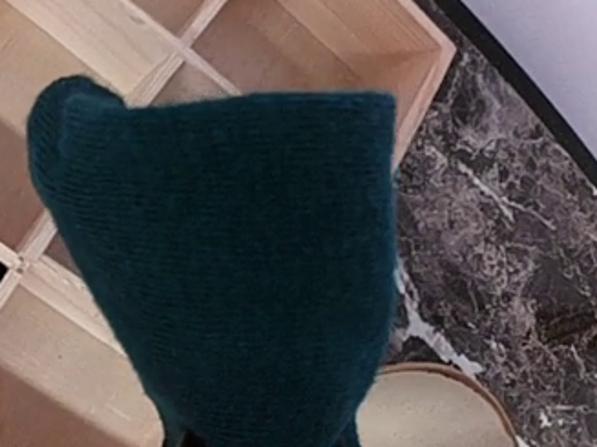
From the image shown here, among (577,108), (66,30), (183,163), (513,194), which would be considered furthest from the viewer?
(577,108)

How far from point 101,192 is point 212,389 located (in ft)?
0.080

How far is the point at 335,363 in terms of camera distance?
6.6 cm

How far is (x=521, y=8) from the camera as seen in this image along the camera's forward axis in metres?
0.311

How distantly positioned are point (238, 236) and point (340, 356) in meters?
0.017

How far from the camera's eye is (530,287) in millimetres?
324

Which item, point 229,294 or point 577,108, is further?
point 577,108

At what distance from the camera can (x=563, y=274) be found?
0.341 meters

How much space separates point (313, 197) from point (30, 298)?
16.4cm

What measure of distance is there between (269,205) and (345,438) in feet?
0.098

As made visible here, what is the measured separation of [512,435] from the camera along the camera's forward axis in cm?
27.3

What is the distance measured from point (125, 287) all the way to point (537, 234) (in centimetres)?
30.4

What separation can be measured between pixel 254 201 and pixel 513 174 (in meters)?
0.289

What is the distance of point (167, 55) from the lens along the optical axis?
7.01 inches

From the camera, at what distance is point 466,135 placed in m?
0.305

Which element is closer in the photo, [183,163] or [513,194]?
[183,163]

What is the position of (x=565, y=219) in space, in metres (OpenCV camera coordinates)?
(0.156, -0.002, 0.345)

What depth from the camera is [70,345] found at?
0.201 metres

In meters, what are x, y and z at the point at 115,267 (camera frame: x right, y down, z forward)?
(-0.020, 0.005, 0.066)

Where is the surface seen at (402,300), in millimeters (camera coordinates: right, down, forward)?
(47, 34, 277)

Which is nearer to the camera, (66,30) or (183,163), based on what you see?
(183,163)

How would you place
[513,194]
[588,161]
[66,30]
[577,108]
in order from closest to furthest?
[66,30] < [513,194] < [577,108] < [588,161]

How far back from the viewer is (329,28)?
0.249 m
